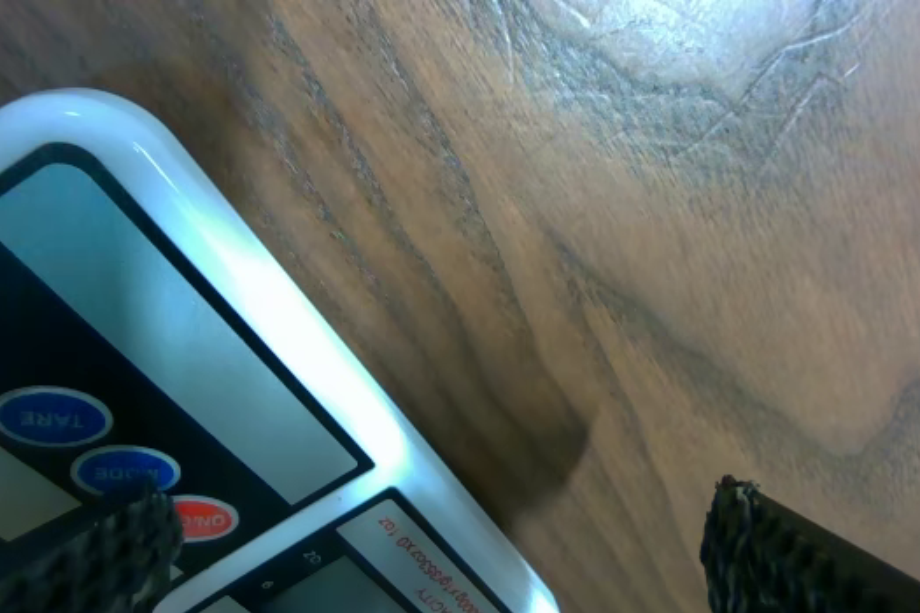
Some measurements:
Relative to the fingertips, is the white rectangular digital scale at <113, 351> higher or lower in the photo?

Higher.

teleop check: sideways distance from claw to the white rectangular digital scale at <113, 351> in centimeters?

4.7cm left.

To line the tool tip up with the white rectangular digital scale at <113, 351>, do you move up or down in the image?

Up.

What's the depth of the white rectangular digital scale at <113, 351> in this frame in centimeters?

Approx. 8.2cm.

